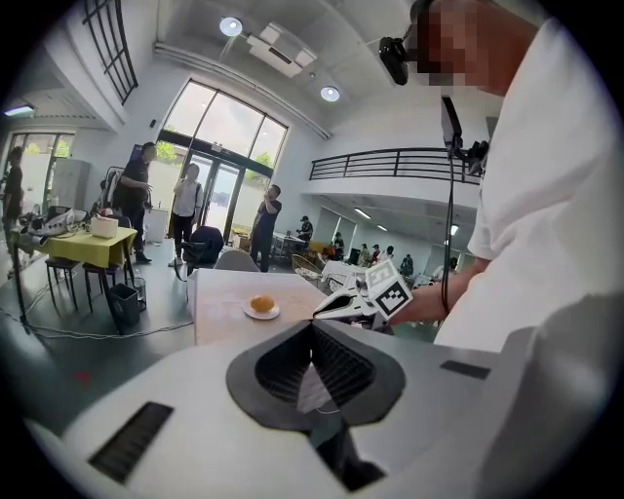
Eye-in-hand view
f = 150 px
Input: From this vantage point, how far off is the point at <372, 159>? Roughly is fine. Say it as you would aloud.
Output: Three hundred forty-four centimetres.
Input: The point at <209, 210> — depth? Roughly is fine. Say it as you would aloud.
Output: Three hundred sixty-three centimetres.
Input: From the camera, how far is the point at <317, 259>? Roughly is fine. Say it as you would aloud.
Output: Five hundred eighty-eight centimetres.
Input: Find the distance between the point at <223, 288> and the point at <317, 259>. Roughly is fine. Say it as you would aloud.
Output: Five hundred thirty-one centimetres.
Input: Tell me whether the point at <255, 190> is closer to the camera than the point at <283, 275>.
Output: No.
